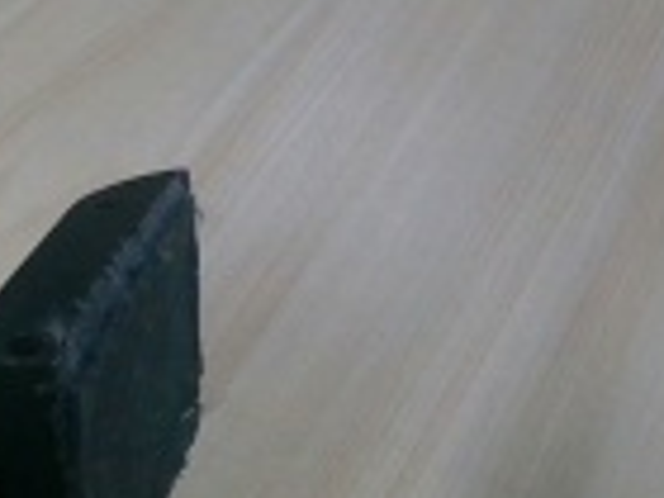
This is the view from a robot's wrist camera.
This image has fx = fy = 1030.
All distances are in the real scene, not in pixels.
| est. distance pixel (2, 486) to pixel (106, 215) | 27 millimetres. |
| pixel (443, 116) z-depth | 230 millimetres. |
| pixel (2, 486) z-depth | 74 millimetres. |
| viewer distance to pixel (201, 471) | 183 millimetres. |
